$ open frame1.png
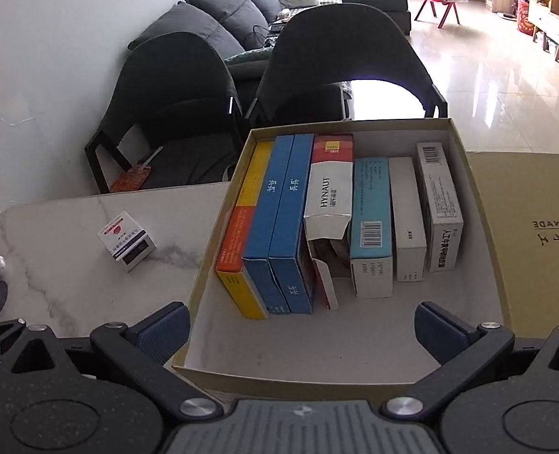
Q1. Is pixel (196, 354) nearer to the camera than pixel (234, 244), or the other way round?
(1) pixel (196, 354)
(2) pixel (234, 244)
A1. (1)

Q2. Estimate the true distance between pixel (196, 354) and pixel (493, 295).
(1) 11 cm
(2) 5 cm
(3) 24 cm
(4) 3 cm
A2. (3)

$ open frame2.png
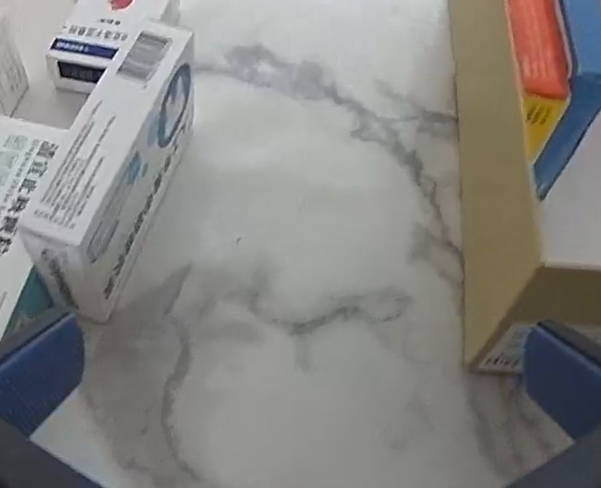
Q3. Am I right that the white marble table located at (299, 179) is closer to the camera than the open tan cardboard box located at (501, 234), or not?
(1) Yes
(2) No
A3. (2)

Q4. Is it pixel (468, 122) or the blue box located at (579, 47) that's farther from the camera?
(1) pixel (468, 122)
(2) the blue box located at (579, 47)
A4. (1)

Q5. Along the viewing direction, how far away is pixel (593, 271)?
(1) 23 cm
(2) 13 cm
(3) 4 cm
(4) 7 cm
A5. (1)

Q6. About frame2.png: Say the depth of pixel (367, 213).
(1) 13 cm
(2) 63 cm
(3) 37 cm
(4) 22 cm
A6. (3)

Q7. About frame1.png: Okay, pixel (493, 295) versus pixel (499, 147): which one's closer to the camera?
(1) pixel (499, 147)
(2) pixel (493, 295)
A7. (2)

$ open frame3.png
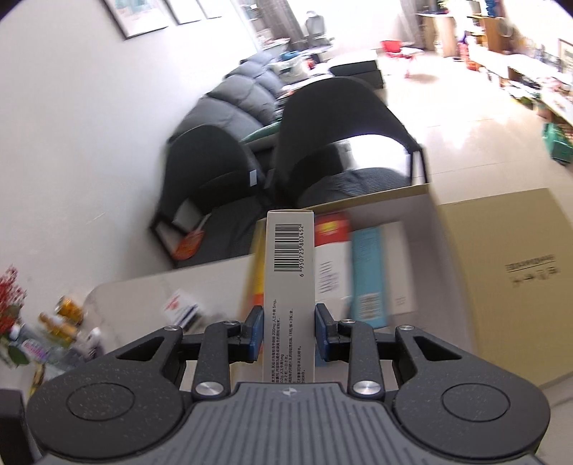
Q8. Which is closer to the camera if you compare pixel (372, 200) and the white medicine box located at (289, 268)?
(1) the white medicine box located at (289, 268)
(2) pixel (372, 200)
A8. (1)

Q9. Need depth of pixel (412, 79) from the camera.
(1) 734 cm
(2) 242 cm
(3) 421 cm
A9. (2)

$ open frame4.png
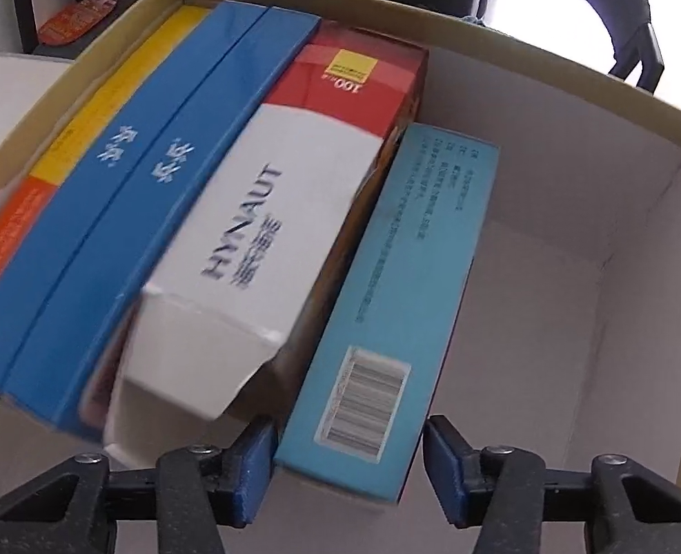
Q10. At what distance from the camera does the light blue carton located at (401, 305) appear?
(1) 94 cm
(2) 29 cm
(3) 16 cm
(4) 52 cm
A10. (3)

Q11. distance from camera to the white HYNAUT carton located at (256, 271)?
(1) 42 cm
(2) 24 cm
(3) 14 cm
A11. (3)

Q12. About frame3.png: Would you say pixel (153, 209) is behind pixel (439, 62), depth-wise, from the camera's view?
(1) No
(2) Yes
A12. (1)

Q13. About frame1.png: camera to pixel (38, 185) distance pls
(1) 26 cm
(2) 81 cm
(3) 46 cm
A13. (2)

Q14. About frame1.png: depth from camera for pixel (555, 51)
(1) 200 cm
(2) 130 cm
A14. (1)

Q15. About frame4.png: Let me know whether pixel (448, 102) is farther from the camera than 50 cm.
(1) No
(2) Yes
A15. (1)

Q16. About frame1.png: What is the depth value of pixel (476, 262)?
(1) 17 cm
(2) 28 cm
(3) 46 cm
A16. (2)

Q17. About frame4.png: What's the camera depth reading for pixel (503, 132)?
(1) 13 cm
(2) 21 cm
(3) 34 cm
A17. (2)

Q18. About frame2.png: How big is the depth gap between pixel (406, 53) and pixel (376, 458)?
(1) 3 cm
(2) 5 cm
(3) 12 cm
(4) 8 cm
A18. (3)

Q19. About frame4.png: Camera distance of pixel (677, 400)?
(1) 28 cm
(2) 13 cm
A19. (2)

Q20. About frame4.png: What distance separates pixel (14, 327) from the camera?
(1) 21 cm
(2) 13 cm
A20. (2)

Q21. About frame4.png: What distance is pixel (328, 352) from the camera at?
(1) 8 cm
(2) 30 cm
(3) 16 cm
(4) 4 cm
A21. (3)

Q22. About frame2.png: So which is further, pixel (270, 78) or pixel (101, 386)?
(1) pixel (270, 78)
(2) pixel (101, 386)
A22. (1)

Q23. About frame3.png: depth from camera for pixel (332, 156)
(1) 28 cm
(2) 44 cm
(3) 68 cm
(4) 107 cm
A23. (4)

